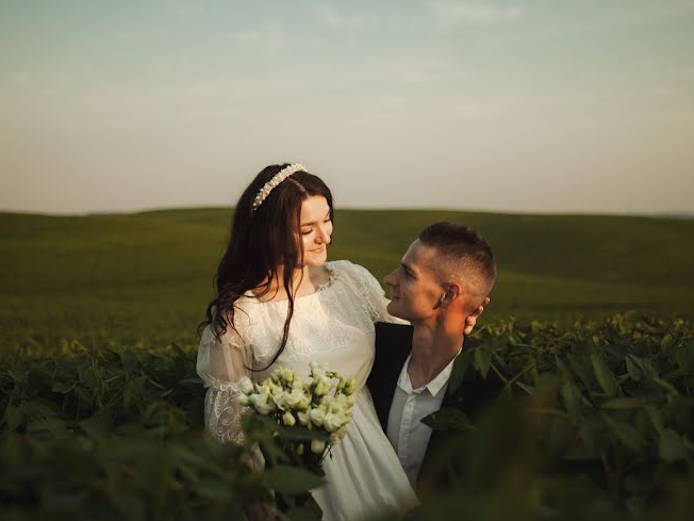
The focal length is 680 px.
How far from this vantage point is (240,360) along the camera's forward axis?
354 cm

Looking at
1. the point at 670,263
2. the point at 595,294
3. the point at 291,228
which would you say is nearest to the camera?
the point at 291,228

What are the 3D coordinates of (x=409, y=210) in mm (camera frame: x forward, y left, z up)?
(73660, -6696, 5395)

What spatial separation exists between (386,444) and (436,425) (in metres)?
1.12

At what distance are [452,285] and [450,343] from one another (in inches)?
11.1

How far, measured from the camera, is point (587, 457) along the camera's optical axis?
1758 millimetres

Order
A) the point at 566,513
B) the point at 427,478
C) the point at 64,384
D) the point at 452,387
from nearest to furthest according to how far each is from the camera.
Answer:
the point at 566,513, the point at 427,478, the point at 452,387, the point at 64,384

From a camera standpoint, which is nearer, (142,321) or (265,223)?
(265,223)

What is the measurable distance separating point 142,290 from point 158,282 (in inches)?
76.2

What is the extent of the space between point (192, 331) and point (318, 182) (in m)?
12.4

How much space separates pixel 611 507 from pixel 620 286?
37.5m

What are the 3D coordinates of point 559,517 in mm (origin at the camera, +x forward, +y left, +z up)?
(868, -266, -321)

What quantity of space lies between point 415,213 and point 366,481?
69.2 meters

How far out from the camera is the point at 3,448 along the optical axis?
1.41 meters

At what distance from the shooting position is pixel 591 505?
1.25 meters

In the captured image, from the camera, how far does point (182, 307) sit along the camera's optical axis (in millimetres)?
24482

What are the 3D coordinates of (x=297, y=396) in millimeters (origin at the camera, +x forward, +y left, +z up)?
(2334, 169, -462)

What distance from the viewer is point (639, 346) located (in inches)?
135

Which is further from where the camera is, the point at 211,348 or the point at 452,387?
the point at 211,348

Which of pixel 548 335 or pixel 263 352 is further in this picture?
pixel 548 335

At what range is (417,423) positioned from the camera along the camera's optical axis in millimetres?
3255

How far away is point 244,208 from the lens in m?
4.17

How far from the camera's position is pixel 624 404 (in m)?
1.86
